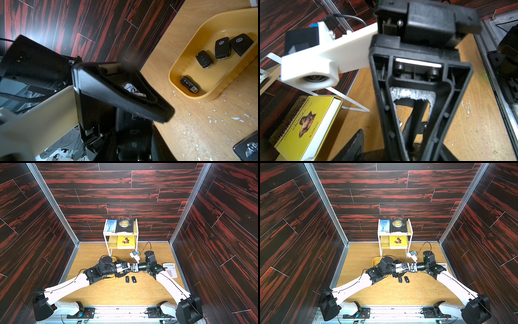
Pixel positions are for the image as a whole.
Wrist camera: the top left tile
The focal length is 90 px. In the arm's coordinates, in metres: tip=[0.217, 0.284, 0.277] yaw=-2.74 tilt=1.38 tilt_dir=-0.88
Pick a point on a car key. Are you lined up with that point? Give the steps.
Car key: pixel (133, 131)
Going straight down, the gripper lands at: (230, 153)
Offset right in the picture ≈ 0.017 m, ignoring height (the point only appears left of the landing spot because of the viewpoint)
Offset up in the picture ≈ -0.005 m, ignoring height (the point only appears above the landing spot because of the viewpoint)
Picture right, in the arm's axes = (cos(yaw), sin(yaw)) = (cos(-2.74), sin(-2.74)) = (-0.920, -0.391)
Picture up, in the arm's axes = (-sin(yaw), cos(yaw)) = (0.391, -0.920)
Move = offset right · picture right + offset up · picture up = 0.017 · (-0.920, -0.391) + (-0.005) · (0.391, -0.920) = (-0.018, -0.002) m
Target = tip + move = (0.217, 0.284) + (-0.018, -0.002) = (0.199, 0.282) m
Length of the move = √((-0.018)² + (-0.002)²) = 0.018 m
Lined up (within 0.02 m)? 0.018 < 0.02, so yes
